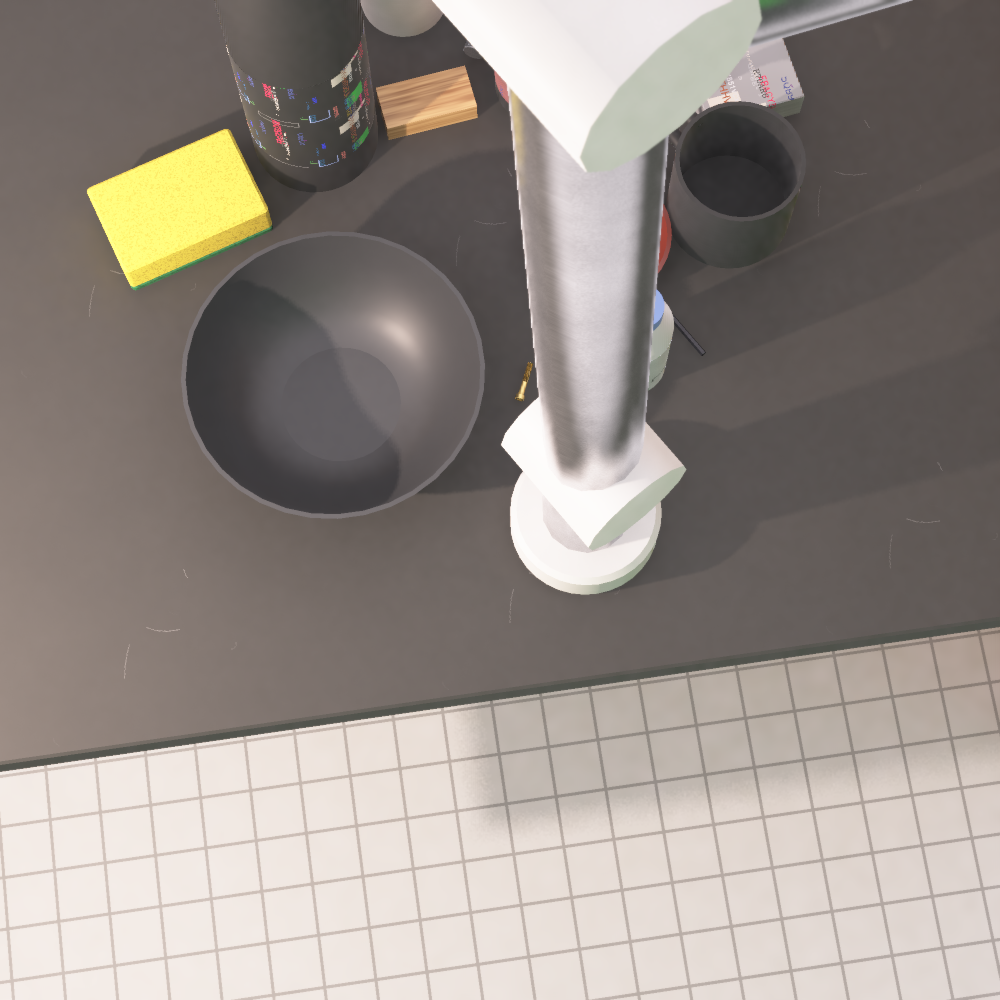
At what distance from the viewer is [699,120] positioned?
1.343 meters

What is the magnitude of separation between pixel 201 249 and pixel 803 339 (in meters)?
0.415

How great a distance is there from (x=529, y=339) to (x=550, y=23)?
771 millimetres

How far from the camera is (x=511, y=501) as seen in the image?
1321mm

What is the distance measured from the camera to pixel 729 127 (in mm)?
1374

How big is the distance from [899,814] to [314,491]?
36.34 inches

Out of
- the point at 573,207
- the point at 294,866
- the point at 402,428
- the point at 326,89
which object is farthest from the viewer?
the point at 294,866

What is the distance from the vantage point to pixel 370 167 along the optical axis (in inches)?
55.89

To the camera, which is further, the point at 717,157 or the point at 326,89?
the point at 717,157

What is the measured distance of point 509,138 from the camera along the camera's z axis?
56.11 inches

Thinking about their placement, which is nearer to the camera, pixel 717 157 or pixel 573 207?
pixel 573 207

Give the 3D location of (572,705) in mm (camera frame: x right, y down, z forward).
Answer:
(74, 209, 2058)

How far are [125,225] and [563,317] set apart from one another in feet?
1.903

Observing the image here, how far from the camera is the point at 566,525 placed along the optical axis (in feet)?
4.129

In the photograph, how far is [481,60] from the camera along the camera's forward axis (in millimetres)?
1442

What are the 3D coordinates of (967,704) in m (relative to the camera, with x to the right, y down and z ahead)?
(0.475, 0.208, 2.057)

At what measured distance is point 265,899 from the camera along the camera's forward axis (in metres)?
2.007
